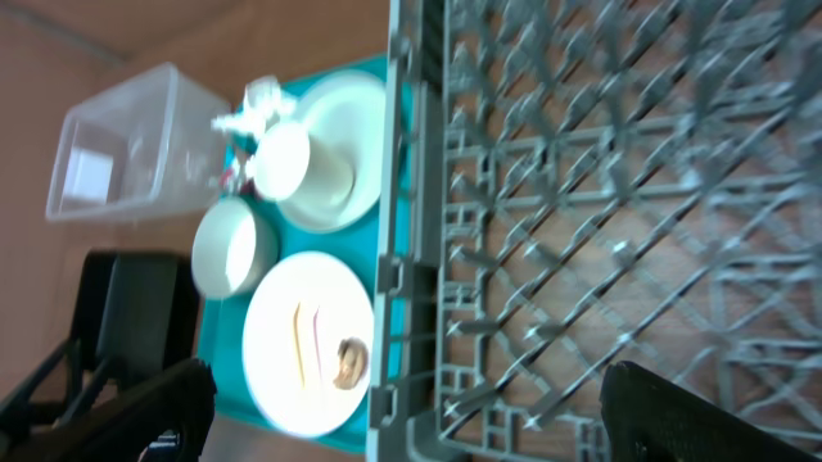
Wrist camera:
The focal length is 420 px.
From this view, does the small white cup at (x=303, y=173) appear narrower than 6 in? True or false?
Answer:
true
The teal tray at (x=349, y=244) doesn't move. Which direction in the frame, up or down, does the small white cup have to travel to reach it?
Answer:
down
